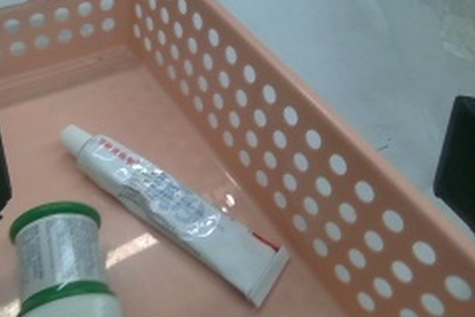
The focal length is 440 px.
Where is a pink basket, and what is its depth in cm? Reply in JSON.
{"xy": [335, 167], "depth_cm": 17.9}
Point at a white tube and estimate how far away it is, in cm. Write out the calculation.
Pixel: (177, 209)
Edge pixels: (71, 126), (275, 282)
Apparent size = sqrt((275 - 71)^2 + (282 - 126)^2) = 257 px
Real size ≈ 13.2 cm
Depth = focal length * real size / apparent size = 440 * 13.2 / 257 = 22.6 cm
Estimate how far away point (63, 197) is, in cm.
22.6
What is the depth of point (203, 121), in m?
0.25
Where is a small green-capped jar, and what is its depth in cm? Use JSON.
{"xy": [65, 283], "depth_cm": 16.0}
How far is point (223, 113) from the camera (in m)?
0.23
